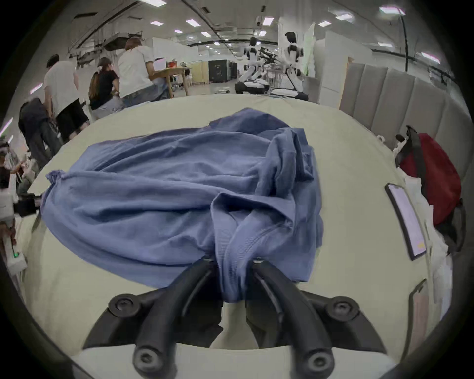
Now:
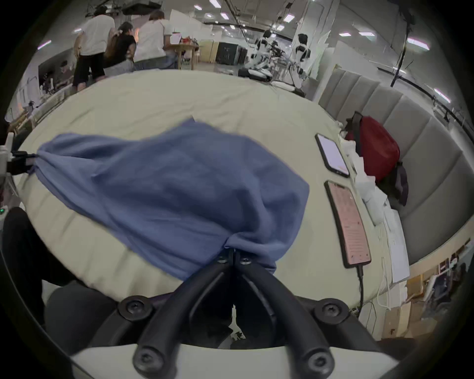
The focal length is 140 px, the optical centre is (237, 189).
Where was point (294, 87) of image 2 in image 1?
[297, 92]
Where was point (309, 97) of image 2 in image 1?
[314, 99]
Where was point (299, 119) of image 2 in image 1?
[355, 157]
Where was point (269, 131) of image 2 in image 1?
[348, 232]
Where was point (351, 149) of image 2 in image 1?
[417, 191]
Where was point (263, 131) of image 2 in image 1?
[341, 241]
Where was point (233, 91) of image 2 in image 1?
hidden
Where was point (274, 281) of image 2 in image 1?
on the gripper
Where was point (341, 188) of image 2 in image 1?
out of view
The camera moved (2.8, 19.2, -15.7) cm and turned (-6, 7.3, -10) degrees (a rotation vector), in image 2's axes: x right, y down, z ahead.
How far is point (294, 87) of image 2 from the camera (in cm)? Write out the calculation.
Match in image 1: (297, 92)
Lens distortion: too large to triangulate
Estimated depth ~ 208.0 cm
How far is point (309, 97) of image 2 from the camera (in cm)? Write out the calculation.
Match in image 1: (314, 99)
Lens distortion: too large to triangulate
Estimated depth ~ 237.5 cm
